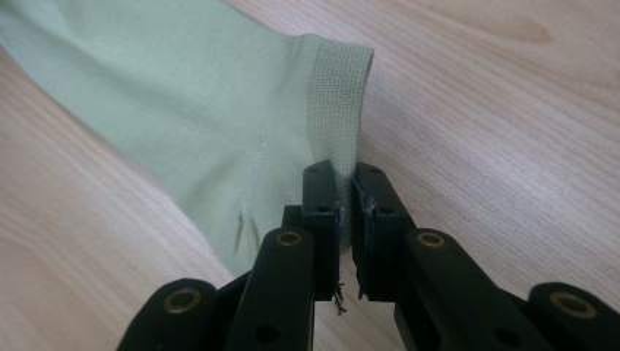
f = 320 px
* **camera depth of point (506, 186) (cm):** 13
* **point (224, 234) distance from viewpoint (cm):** 13
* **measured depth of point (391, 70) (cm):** 14
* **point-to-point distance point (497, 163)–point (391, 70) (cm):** 6
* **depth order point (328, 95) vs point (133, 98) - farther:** point (133, 98)
